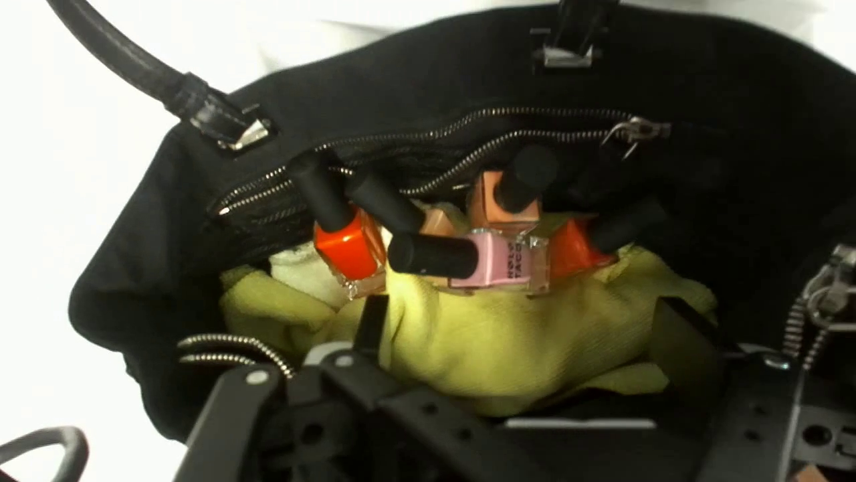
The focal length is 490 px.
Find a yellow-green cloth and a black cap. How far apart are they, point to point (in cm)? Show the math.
Yellow-green cloth: pixel (506, 349), depth ~ 24.3 cm
Black cap: pixel (530, 173), depth ~ 18.4 cm
Difference in the image plane ~ 7.9 cm
Depth difference = 24.3 - 18.4 = 5.9 cm
Distance = sqrt(difference in the image plane**2 + depth difference**2) = sqrt(7.9**2 + 5.9**2) = 9.9 cm
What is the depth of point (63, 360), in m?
0.43
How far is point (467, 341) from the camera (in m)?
0.24
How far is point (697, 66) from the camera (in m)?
0.16
